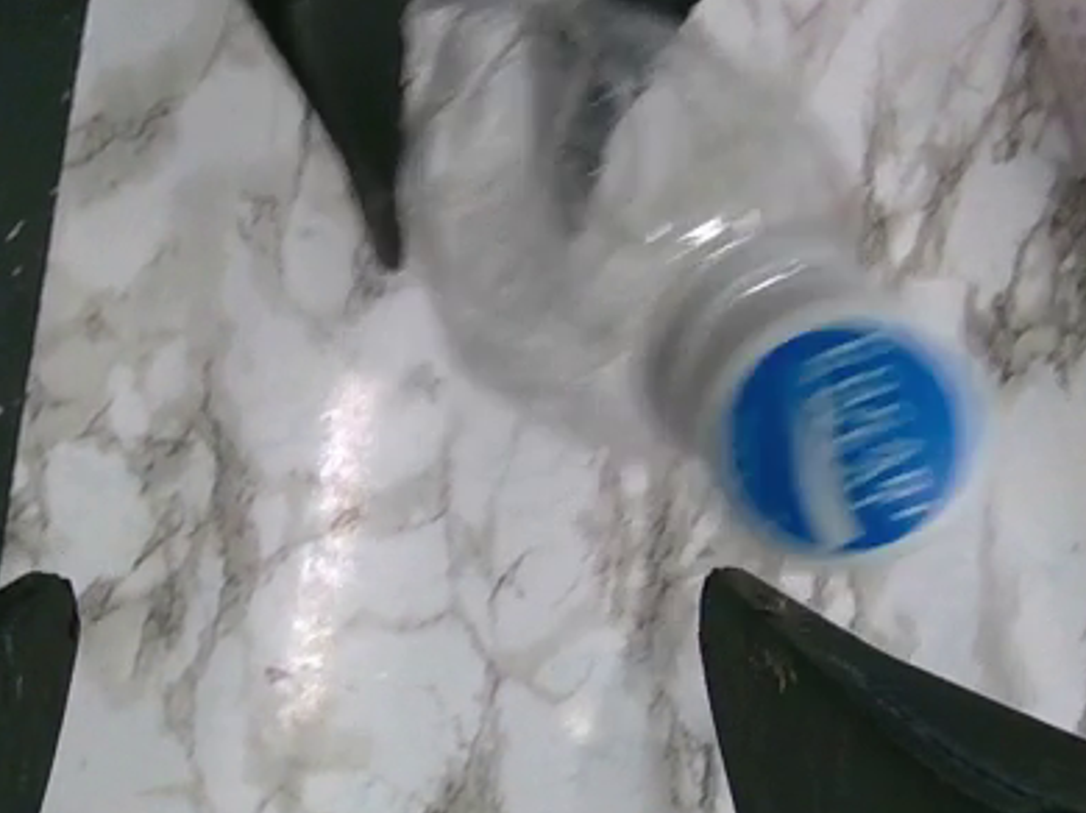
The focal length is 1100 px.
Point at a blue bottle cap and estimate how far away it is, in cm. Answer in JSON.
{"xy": [845, 444], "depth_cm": 11.1}
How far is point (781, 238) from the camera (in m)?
0.123
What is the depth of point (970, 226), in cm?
44.2
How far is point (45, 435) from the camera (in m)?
0.395
